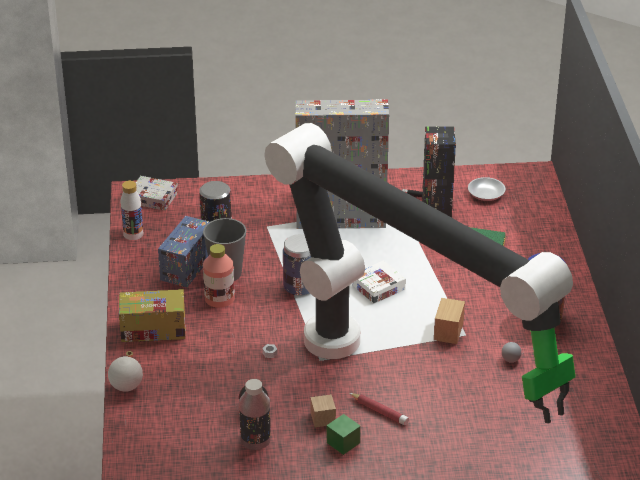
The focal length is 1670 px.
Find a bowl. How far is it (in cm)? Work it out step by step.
Location: (486, 188)
Edges: (468, 189), (504, 189)
Span in pixels = 504 - 468 = 36 px
True span ~ 8.0 cm
Depth = focal length * true span / span in pixels = 1670 * 8.0 / 36 = 371.1 cm
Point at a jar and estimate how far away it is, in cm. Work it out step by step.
Location: (292, 263)
Edges: (297, 234), (297, 294)
Span in pixels = 294 - 234 = 60 px
True span ~ 12.5 cm
Depth = focal length * true span / span in pixels = 1670 * 12.5 / 60 = 347.9 cm
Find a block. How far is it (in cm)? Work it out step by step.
Location: (343, 434)
Edges: (329, 424), (357, 444)
Span in pixels = sqrt((357 - 329)**2 + (444 - 424)**2) = 34 px
True span ~ 6.4 cm
Depth = focal length * true span / span in pixels = 1670 * 6.4 / 34 = 314.4 cm
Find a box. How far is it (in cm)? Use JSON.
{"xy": [380, 282], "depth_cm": 342.9}
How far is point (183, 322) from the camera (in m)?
3.31
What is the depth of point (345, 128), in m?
3.47
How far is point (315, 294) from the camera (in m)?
3.21
